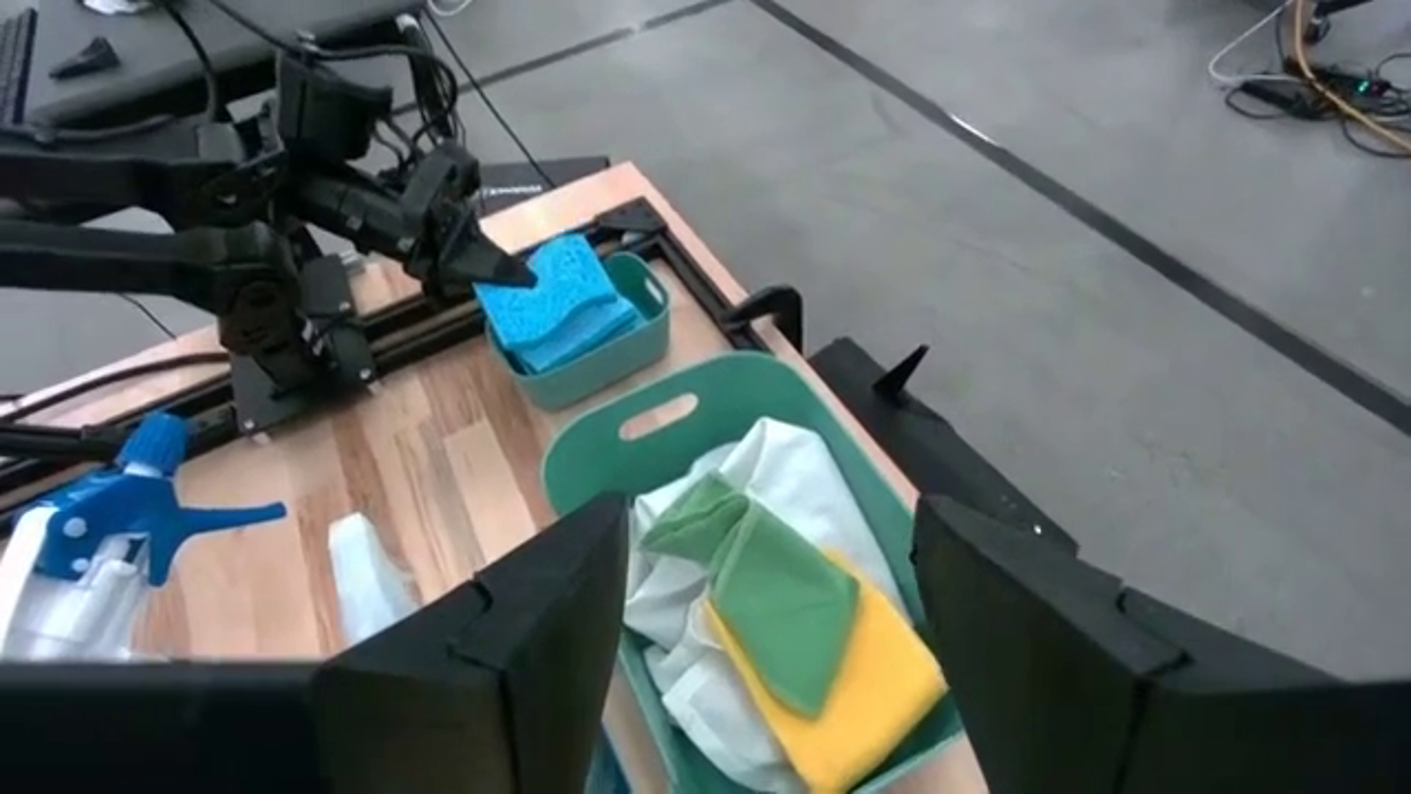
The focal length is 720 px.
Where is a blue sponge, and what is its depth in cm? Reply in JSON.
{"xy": [556, 318], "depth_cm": 60.7}
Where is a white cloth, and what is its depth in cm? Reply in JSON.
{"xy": [781, 466], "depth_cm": 45.6}
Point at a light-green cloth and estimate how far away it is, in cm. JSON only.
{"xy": [781, 592], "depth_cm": 41.0}
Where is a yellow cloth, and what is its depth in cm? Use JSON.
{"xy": [889, 684], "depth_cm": 39.2}
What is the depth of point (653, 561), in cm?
46.7
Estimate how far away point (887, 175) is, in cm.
219.1
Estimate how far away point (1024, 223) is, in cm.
200.1
